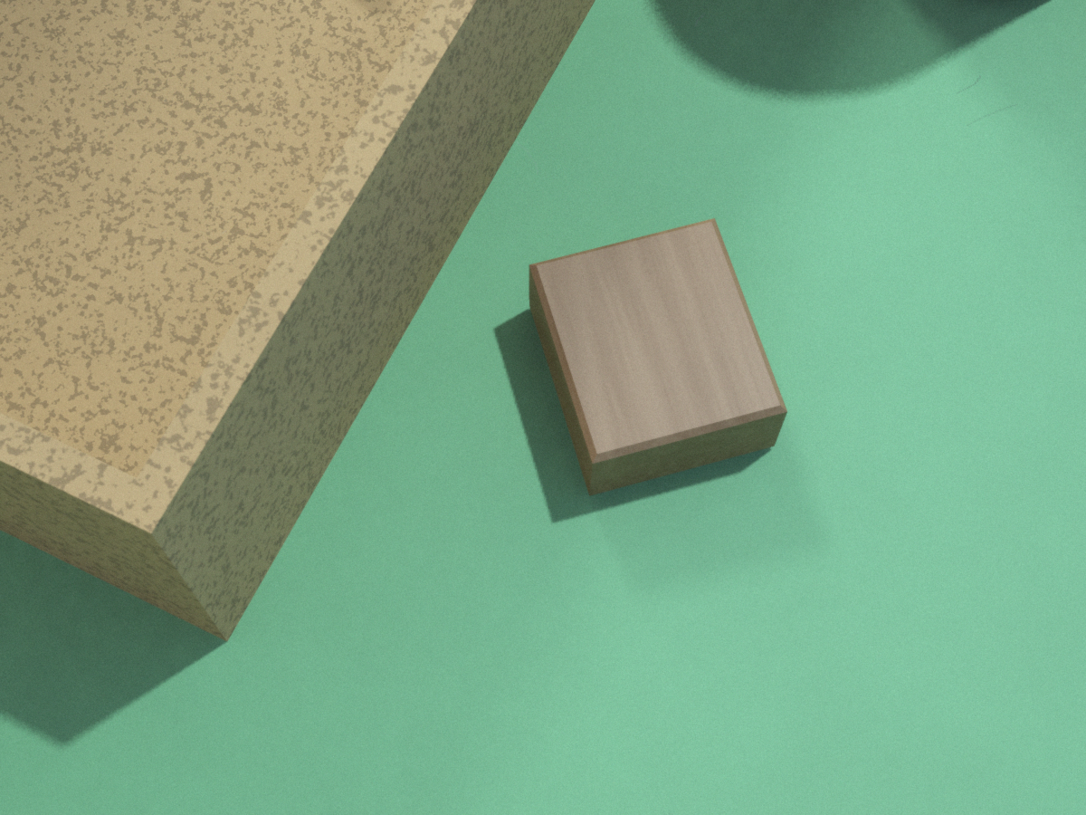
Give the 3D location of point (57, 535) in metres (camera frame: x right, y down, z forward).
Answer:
(-0.101, 0.027, 0.327)

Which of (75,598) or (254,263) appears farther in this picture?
(254,263)

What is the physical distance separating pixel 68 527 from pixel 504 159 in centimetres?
14.6

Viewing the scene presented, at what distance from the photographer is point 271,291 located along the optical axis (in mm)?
296

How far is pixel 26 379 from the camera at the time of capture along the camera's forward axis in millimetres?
367

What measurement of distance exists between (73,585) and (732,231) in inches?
6.93

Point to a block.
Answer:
[654,356]

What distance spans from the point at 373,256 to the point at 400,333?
1.80 inches

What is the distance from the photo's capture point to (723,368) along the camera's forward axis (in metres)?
0.347

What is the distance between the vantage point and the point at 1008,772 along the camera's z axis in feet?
1.103

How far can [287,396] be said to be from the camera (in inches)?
12.41

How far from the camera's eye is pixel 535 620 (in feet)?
1.144

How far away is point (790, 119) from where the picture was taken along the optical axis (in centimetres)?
40.0

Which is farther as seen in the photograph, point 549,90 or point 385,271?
point 549,90

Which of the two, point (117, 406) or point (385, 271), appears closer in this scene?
point (385, 271)

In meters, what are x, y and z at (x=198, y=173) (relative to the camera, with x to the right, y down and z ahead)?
(-0.085, -0.058, 0.389)

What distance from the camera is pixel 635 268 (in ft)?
1.171

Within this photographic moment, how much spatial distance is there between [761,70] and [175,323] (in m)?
0.162
